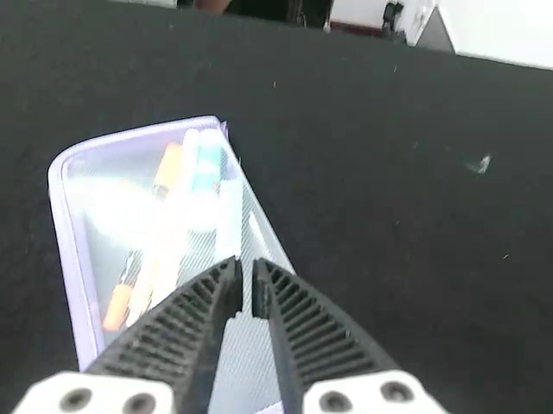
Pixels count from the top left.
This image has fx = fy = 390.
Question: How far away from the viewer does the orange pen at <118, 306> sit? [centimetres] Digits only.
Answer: 23.3

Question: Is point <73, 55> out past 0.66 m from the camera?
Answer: no

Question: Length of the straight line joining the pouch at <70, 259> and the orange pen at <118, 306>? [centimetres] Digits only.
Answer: 4.2

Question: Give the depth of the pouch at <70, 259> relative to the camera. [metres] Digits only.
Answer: 0.239

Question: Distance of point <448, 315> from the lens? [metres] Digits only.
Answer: 0.240

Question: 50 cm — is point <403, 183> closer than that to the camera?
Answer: yes

